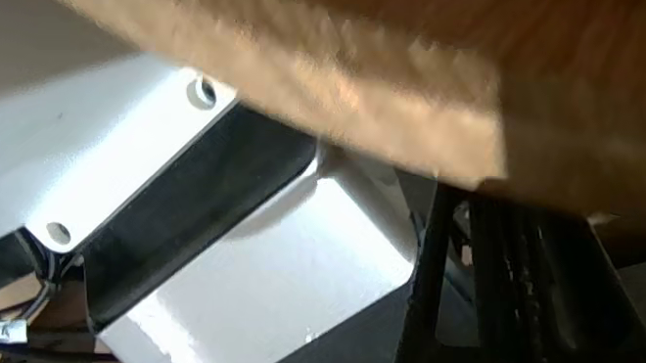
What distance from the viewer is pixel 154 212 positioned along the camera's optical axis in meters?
0.242

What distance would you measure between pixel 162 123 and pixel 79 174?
0.145 feet

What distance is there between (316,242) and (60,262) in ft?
0.466

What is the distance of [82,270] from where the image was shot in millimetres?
291

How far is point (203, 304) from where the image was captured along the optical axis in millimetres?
243

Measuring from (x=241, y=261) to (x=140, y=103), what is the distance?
63 millimetres

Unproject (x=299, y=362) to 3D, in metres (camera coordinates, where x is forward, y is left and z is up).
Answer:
(0.242, 0.008, -0.067)

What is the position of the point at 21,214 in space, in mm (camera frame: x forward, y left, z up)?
(252, 109, -12)

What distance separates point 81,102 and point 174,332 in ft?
0.366

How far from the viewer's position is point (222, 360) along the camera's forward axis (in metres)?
0.253

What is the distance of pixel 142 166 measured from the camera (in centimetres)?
23.4

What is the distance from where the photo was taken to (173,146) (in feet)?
0.736

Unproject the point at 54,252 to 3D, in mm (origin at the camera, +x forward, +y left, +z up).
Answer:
(301, 116, -31)

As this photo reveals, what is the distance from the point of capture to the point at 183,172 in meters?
0.229

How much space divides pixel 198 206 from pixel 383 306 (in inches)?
2.88

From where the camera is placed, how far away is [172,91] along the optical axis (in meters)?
0.210

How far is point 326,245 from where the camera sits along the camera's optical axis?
214 millimetres

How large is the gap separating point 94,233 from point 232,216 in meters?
0.072
